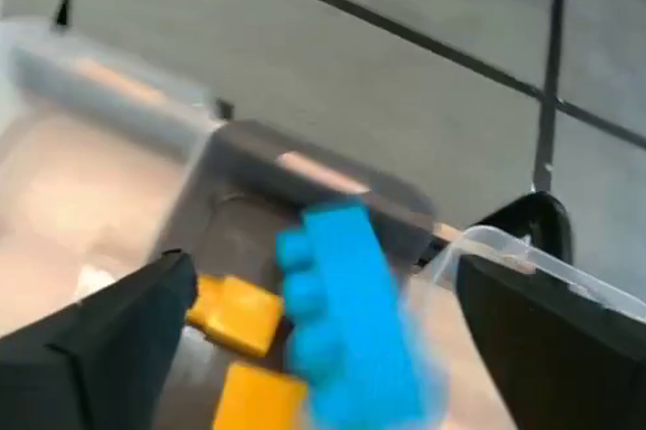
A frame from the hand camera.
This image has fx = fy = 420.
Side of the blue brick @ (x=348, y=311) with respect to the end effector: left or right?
right
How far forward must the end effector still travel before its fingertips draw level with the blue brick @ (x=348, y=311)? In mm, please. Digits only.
74
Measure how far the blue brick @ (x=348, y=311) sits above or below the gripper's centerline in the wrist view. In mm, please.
65 down
